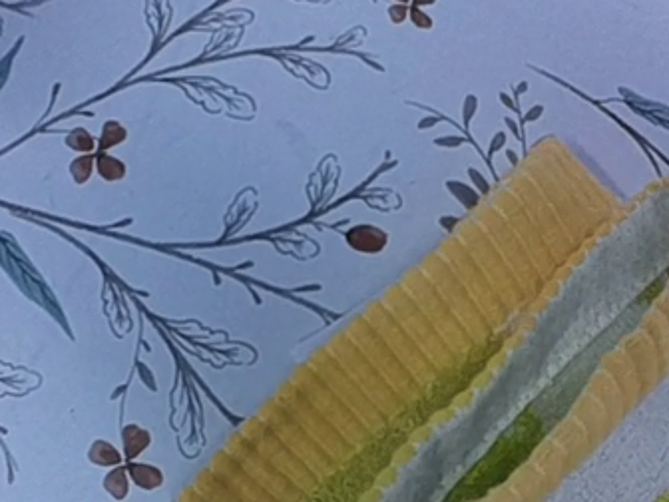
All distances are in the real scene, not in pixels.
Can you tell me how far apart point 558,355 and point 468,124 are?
0.055 m

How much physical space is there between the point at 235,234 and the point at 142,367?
32 millimetres

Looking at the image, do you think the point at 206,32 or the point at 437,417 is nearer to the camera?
the point at 437,417

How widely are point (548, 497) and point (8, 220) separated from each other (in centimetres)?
11.8

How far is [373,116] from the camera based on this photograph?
14.1cm

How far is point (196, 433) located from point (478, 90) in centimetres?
9.3

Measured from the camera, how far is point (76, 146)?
0.434 feet

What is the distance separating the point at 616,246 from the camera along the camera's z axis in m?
0.118

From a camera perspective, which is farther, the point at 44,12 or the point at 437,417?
the point at 44,12

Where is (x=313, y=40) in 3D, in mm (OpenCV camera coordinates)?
(-5, -46, 143)

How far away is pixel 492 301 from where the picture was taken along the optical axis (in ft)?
0.393

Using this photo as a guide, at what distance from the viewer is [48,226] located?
129 millimetres

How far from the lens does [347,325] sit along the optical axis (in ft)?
0.431

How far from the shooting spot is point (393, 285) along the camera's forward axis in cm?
12.4

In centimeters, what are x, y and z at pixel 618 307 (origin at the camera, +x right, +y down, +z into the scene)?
(5.2, 1.0, 11.6)

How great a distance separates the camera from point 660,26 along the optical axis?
6.16 inches

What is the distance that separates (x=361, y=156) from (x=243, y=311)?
40mm

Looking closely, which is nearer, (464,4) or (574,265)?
(574,265)

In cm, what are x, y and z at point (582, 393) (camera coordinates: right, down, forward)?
(4.2, 2.4, 10.8)

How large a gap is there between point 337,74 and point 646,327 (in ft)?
0.264

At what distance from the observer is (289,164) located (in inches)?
5.39
